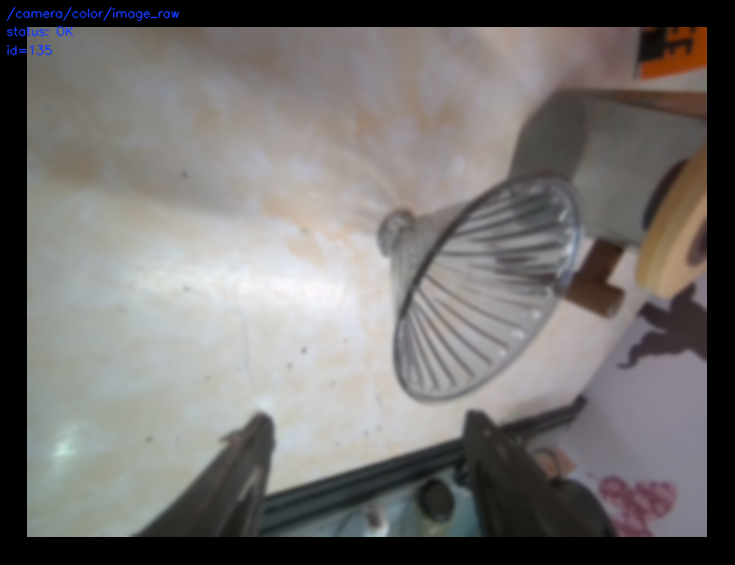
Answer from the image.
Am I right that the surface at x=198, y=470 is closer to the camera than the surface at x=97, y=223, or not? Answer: No.
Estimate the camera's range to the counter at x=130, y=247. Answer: 12.7 cm.
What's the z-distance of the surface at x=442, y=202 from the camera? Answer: 19.7 cm.
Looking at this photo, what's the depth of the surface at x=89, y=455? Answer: 16.4 cm.
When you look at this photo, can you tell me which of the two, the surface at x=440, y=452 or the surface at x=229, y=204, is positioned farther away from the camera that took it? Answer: The surface at x=440, y=452.
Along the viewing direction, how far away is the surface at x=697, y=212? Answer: 12.7 cm.
